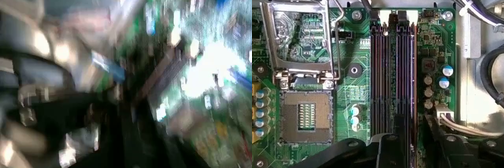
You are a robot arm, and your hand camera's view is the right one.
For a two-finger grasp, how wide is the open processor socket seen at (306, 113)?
Best guess: 4.0 centimeters.
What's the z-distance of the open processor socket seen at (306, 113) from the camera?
About 18.2 centimeters.
